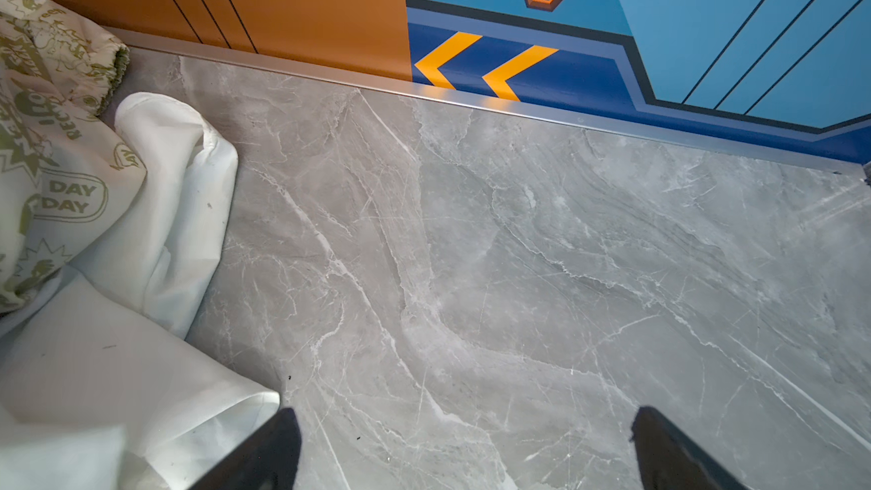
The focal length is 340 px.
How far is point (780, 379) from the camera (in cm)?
28.6
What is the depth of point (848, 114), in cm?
37.1
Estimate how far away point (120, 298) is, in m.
0.250
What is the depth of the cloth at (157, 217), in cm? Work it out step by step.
Actual size ~ 16.7 cm
Endpoints: (131, 309), (190, 106)
Apparent size = sqrt((190 - 131)**2 + (309 - 106)**2) = 211 px
Depth = focal length * actual size / apparent size = 340 * 16.7 / 211 = 26.9 cm
